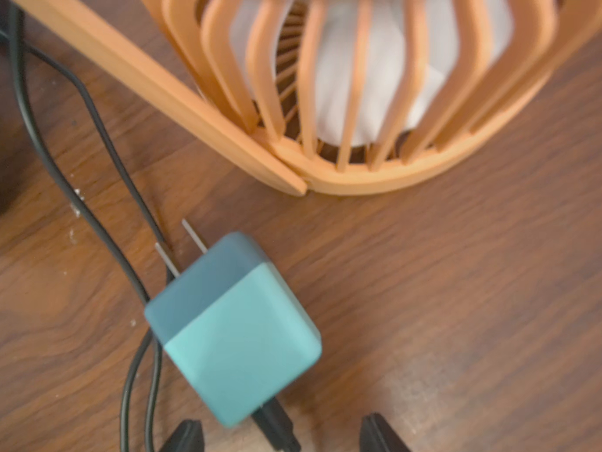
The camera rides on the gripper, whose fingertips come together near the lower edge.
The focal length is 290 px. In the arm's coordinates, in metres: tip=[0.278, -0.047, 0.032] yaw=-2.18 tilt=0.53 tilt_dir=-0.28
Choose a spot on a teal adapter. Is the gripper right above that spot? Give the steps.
Teal adapter: pixel (236, 332)
Spot straight below the gripper: (279, 419)
Error right in the picture ~ -0.008 m
Error up in the picture ~ 0.032 m
Picture right, in the arm's axes = (cos(yaw), sin(yaw)) = (cos(-2.18), sin(-2.18)) = (-0.572, -0.820)
Picture up, in the arm's axes = (-sin(yaw), cos(yaw)) = (0.820, -0.572)
Move = error right * picture right + error up * picture up = -0.008 * (-0.572, -0.820) + 0.032 * (0.820, -0.572) = (0.031, -0.012) m
Target = tip + move = (0.278, -0.047) + (0.031, -0.012) = (0.309, -0.059) m
Length of the move = sqrt(0.031**2 + (-0.012)**2) = 0.033 m
Lined up (within 0.02 m)? 0.033 >= 0.02, so no
